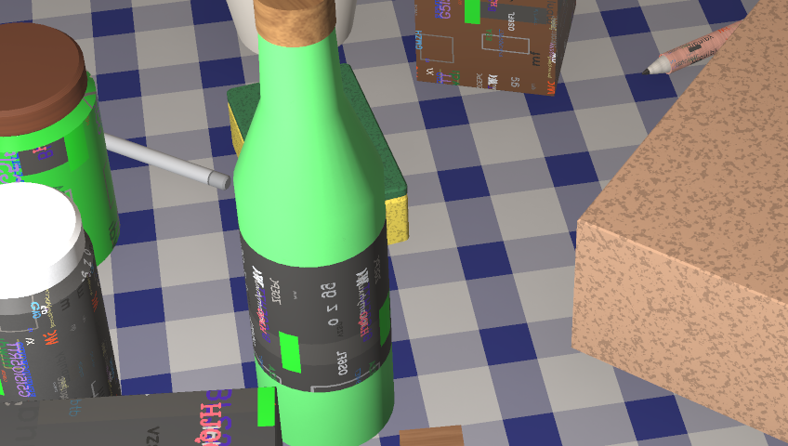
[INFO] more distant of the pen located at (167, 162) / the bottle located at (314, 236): The pen
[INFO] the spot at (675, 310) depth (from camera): 833 millimetres
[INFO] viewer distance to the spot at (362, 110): 958 millimetres
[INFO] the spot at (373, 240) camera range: 778 millimetres
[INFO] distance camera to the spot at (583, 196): 962 millimetres
